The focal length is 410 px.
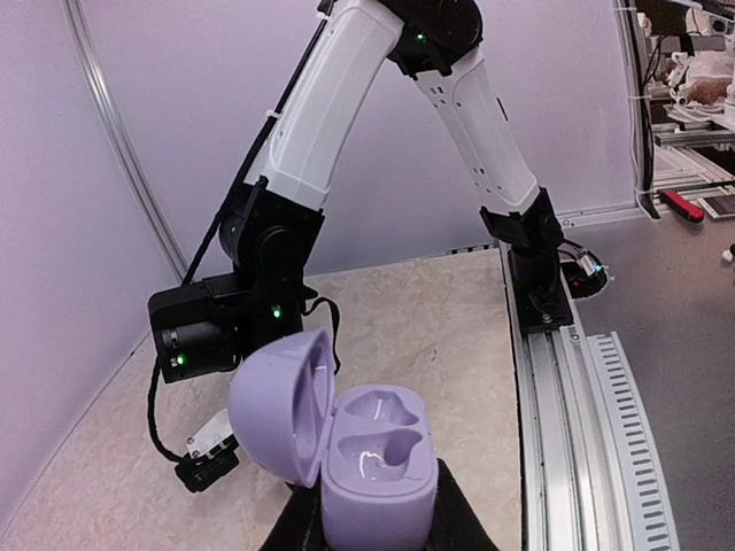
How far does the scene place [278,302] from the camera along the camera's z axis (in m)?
0.31

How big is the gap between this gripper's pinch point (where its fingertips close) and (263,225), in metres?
0.23

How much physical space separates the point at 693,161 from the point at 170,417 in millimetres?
1196

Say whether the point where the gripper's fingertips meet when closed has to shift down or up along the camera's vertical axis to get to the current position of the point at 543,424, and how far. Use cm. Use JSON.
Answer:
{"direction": "down", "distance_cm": 9.4}

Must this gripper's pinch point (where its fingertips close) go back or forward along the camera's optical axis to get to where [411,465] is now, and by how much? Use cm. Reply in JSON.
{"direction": "back", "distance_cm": 2.5}

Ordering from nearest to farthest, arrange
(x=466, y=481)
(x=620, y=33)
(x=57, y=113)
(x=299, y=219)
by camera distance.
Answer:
1. (x=299, y=219)
2. (x=466, y=481)
3. (x=620, y=33)
4. (x=57, y=113)

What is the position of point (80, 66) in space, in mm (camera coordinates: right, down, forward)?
(-637, -466, 653)

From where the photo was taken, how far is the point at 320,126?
0.28 meters

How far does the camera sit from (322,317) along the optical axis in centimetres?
64.5

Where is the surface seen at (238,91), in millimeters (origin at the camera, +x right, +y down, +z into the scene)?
(-245, -348, 681)

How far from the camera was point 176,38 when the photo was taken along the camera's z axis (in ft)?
2.09

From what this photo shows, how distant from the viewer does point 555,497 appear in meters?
0.29

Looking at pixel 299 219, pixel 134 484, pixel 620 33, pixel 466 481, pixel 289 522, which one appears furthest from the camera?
pixel 620 33

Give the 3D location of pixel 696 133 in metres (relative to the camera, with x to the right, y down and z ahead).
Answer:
(0.893, -0.390, 0.803)

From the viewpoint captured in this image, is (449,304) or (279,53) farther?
(279,53)

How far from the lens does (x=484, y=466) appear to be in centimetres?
34.1

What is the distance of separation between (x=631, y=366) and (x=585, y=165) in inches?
16.01

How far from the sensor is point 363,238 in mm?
799

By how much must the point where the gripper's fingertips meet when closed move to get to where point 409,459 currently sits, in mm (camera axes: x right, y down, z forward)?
(6, -16, -23)

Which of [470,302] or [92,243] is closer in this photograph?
[470,302]

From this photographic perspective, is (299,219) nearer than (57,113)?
Yes

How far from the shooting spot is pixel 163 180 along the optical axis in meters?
0.81

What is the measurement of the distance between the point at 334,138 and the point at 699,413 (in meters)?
0.42

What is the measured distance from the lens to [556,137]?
620 mm

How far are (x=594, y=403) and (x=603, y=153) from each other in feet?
1.55

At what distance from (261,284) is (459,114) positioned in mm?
245

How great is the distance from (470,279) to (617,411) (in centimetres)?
32.2
